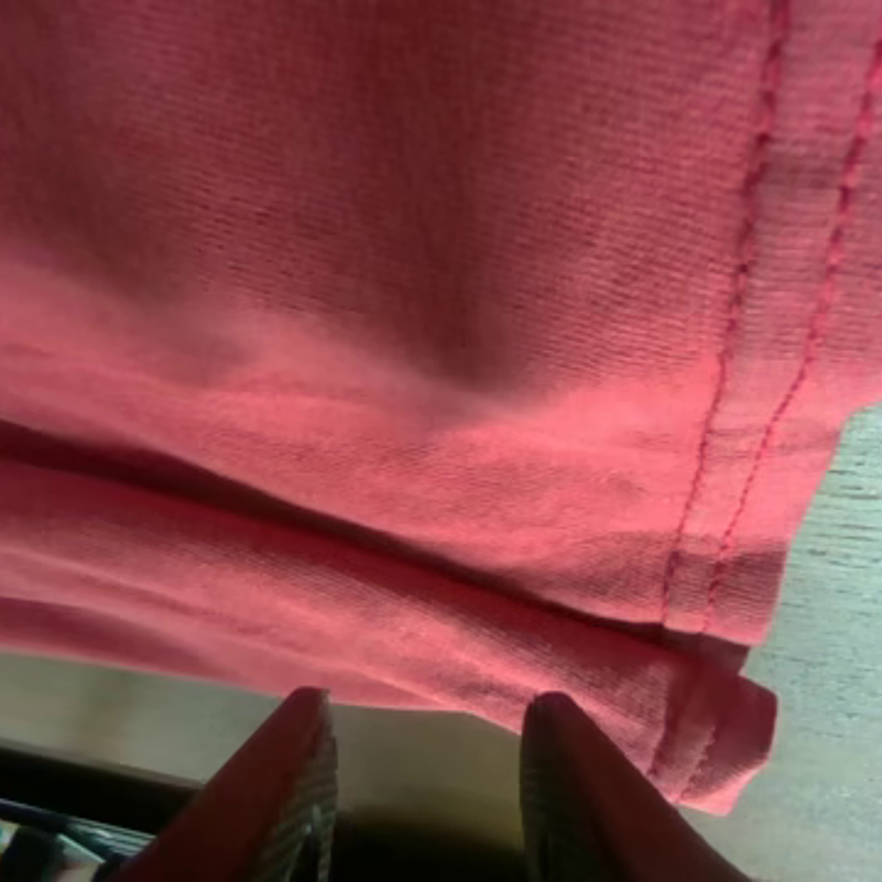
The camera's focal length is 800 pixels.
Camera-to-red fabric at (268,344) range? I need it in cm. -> 10.2
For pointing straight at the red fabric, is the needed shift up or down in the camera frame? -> up
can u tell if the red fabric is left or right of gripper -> left
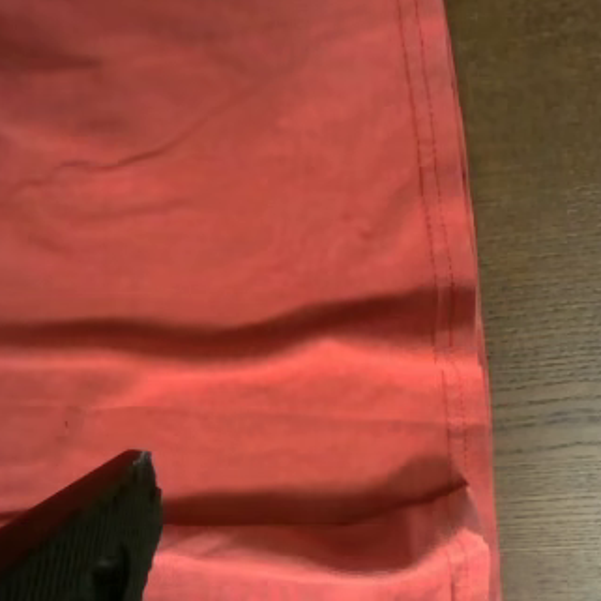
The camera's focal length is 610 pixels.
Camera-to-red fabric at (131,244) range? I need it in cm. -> 23.1
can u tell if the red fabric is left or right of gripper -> left
